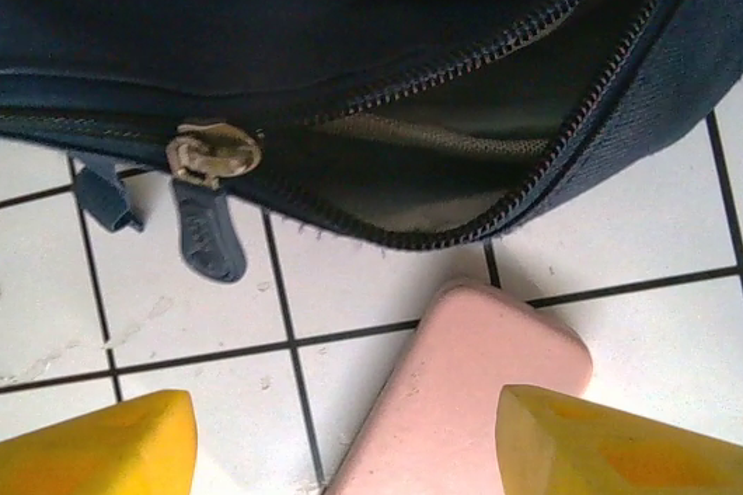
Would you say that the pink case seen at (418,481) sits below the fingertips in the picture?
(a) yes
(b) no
(a)
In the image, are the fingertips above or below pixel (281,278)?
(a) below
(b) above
(a)
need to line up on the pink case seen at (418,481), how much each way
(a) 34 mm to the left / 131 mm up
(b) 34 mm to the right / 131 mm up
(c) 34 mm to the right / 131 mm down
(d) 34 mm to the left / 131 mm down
(c)
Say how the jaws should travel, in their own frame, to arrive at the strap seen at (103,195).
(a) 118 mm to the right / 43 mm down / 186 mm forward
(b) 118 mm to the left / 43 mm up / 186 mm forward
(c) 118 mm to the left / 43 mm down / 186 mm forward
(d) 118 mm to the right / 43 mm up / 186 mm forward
(c)
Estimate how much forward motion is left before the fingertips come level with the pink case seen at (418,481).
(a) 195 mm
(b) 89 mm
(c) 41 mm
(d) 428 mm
(b)
